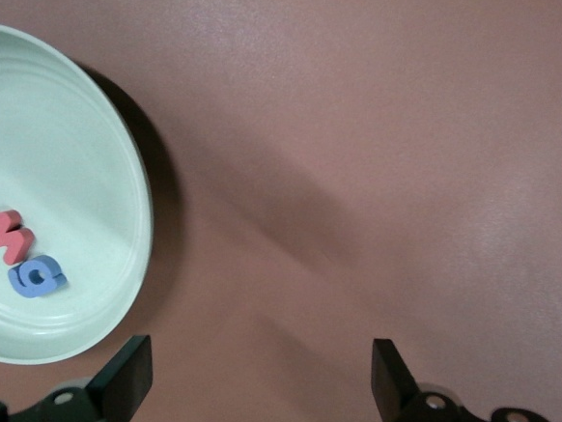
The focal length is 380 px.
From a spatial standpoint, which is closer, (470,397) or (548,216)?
(548,216)

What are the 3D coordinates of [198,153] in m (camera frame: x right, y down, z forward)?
(-0.048, -0.034, 0.219)

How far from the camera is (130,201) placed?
224 mm

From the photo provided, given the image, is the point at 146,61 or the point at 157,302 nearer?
the point at 146,61

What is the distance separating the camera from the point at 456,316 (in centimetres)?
21.2

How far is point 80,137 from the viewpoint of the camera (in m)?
0.225

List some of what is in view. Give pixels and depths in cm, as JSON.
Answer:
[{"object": "green plate", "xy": [91, 154], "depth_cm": 22.5}]

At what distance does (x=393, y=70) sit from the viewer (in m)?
0.194

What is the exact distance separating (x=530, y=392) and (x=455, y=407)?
0.519 ft

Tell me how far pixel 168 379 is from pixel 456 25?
27.3 centimetres

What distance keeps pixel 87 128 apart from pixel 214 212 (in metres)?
0.090

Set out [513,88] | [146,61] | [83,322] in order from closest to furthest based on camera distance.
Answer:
[513,88] → [146,61] → [83,322]

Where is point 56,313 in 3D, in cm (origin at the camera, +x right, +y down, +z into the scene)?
(-14.9, 6.8, 24.8)

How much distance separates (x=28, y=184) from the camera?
237 mm

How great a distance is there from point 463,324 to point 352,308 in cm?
6.3

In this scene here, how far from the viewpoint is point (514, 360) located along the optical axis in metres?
0.212

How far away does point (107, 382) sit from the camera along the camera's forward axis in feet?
0.380

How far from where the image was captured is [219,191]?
0.726 feet
